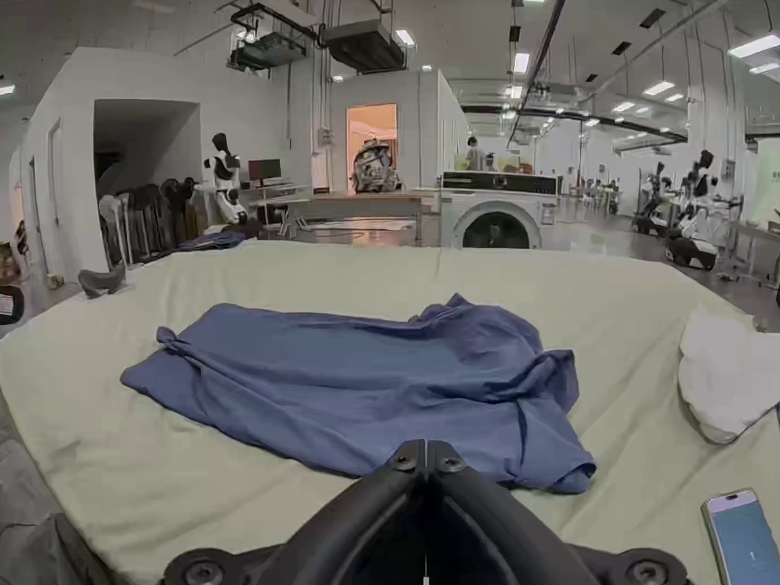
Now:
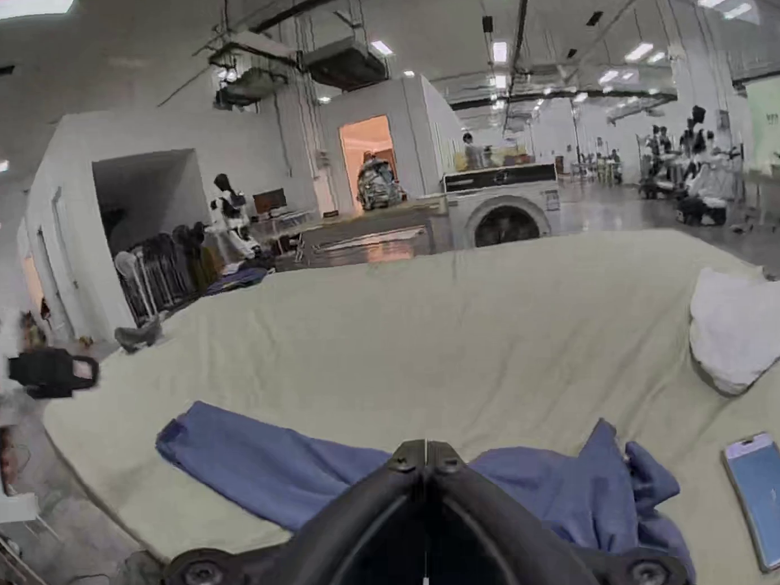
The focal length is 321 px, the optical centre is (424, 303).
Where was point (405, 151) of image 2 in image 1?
[409, 143]
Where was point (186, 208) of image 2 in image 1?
[180, 162]
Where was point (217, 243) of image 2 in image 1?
[204, 202]
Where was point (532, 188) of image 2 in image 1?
[530, 199]
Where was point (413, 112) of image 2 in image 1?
[423, 106]
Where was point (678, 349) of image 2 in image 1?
[666, 387]
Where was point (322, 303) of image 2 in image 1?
[294, 277]
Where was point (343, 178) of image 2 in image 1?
[342, 158]
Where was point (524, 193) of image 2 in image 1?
[521, 202]
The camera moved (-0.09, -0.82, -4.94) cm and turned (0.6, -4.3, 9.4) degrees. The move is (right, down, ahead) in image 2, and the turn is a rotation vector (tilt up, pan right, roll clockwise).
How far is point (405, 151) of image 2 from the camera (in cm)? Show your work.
Same point in image 1: (409, 143)
Lens distortion: too large to triangulate
Depth by eye ≈ 615.7 cm
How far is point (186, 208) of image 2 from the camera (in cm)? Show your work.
Same point in image 1: (180, 162)
Lens distortion: too large to triangulate
Depth by eye ≈ 441.6 cm
